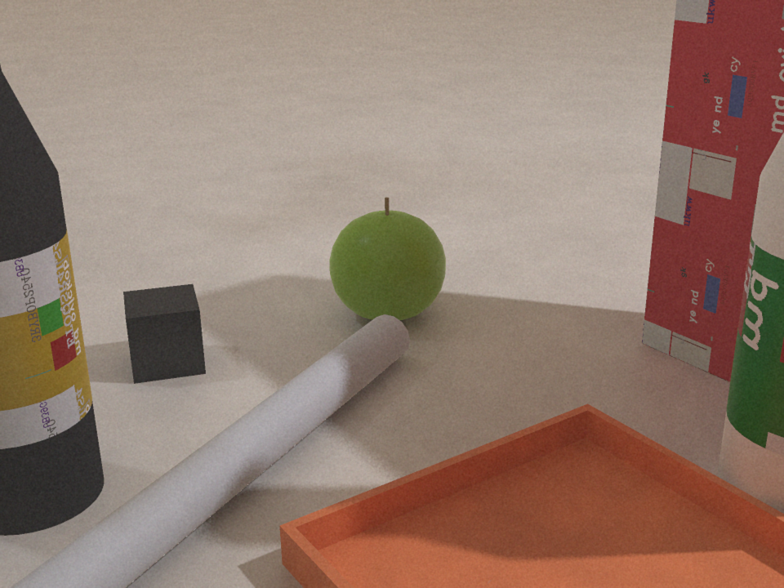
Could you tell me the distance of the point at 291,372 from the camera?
1.670 feet

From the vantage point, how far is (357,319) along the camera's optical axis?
57.1 cm

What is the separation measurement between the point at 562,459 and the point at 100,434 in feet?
0.707

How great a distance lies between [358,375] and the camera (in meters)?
0.469

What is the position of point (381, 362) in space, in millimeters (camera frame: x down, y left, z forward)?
(35, 5, 488)

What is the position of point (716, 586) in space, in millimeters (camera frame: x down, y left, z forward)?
(106, -117, 345)

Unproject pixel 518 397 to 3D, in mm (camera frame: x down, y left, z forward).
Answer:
(52, -64, 482)

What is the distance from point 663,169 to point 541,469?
0.586 ft

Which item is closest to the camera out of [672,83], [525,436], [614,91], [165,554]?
[165,554]

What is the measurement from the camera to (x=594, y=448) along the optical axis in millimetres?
431

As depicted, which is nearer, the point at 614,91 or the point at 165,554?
the point at 165,554

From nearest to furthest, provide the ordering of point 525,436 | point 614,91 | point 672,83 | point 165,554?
point 165,554 → point 525,436 → point 672,83 → point 614,91

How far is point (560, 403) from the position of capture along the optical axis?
47.6cm

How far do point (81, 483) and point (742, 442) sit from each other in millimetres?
265

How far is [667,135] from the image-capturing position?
488 millimetres

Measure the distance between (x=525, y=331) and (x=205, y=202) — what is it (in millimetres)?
344

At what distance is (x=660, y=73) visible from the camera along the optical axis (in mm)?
1318

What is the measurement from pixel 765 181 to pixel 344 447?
0.215 metres

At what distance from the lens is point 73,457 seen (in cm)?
38.6

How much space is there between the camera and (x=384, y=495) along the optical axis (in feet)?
1.238

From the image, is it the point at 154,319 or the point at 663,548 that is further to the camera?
the point at 154,319

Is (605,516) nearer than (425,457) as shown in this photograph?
Yes

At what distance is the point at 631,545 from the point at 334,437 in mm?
147
